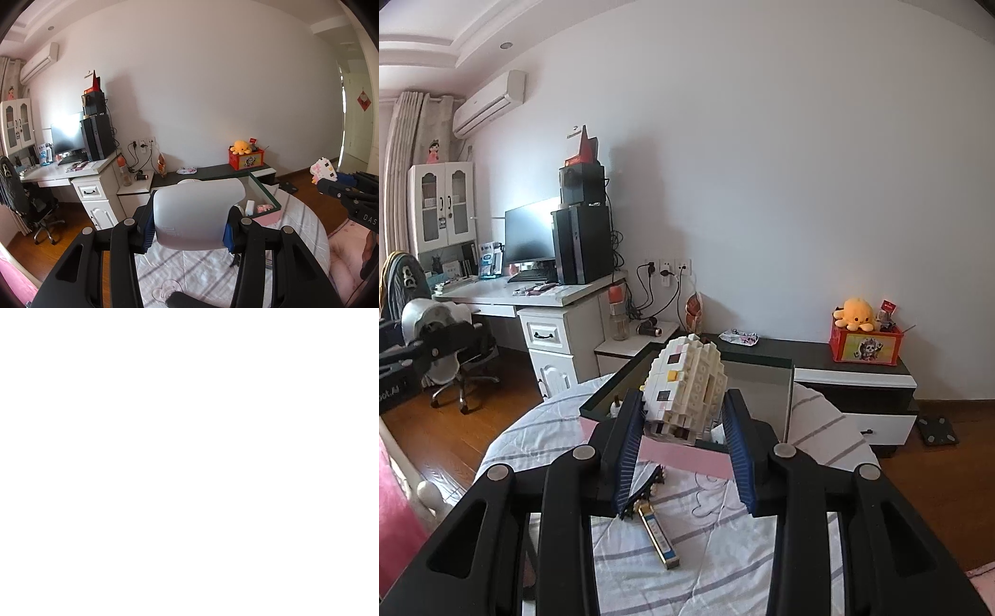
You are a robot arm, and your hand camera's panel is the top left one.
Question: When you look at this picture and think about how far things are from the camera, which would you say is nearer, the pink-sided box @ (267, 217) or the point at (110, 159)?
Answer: Should be the pink-sided box @ (267, 217).

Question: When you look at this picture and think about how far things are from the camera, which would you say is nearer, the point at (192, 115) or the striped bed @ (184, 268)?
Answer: Should be the striped bed @ (184, 268).

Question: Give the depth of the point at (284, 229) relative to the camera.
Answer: It's 6.1 cm away.

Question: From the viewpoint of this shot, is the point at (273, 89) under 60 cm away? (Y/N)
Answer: N

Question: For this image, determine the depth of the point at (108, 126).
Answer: The depth is 118.5 cm.

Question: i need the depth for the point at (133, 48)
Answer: 109.7 cm, roughly.

